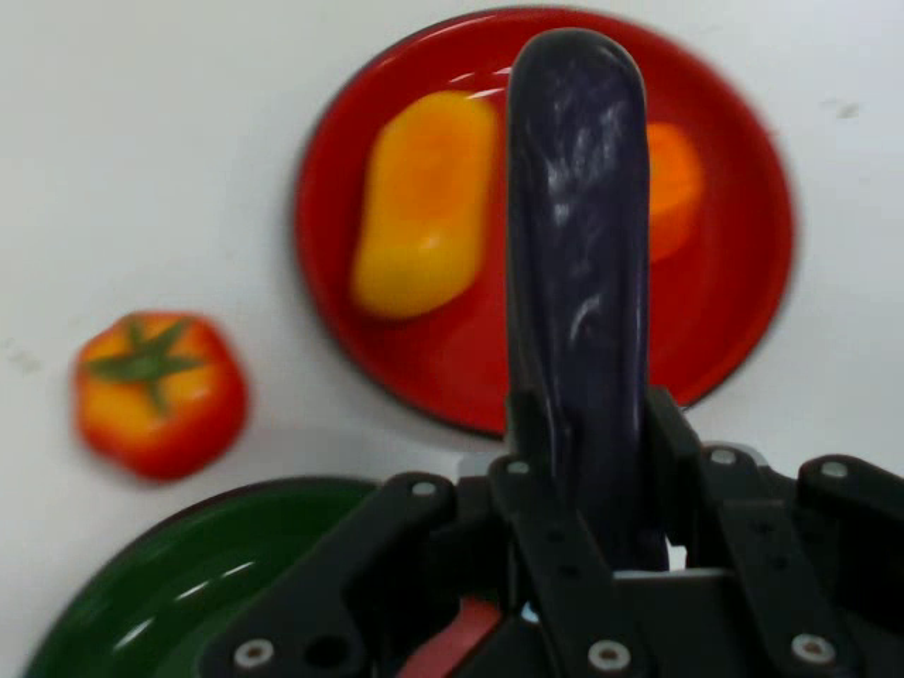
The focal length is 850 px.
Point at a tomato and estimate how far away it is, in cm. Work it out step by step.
Position in the image: (160, 390)
Edge pixels: (160, 312), (160, 480)
Size in the image = 480 - 312 = 168 px
Actual size ≈ 7.9 cm
Depth = focal length · actual size / size in the image = 850 · 7.9 / 168 = 40.0 cm
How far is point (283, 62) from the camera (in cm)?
50.1
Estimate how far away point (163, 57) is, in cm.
50.0
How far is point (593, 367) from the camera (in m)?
0.175
